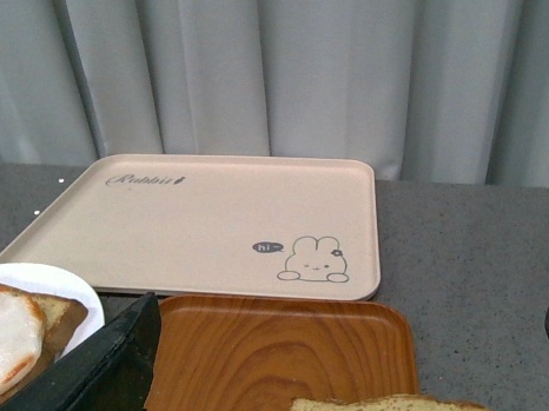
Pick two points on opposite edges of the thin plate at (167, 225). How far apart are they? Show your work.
True size ≈ 38.2 cm
Edge pixels: (36, 219), (376, 231)
Size in the image = sqrt((376 - 36)^2 + (231 - 219)^2) = 340 px
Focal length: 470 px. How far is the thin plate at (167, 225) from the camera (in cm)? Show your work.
Depth = focal length * true size / size in the image = 470 * 38.2 / 340 = 52.8 cm
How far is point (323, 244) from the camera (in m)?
0.498
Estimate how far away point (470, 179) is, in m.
0.632
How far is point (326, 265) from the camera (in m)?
0.469
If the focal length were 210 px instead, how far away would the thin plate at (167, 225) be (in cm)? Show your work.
Depth = focal length * true size / size in the image = 210 * 38.2 / 340 = 23.6 cm
